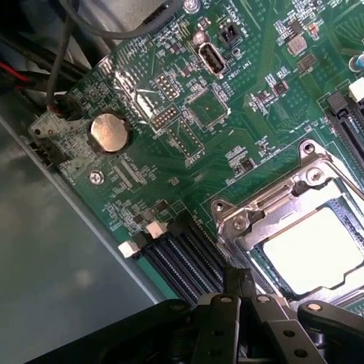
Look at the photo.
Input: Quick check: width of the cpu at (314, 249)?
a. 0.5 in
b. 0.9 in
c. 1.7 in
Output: c
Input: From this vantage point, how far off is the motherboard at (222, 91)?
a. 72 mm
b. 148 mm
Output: b
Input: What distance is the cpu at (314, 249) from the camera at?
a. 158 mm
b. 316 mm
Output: a
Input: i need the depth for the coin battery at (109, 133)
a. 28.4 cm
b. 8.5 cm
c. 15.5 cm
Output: c
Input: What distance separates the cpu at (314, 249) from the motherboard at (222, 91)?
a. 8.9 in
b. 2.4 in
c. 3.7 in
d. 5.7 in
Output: c
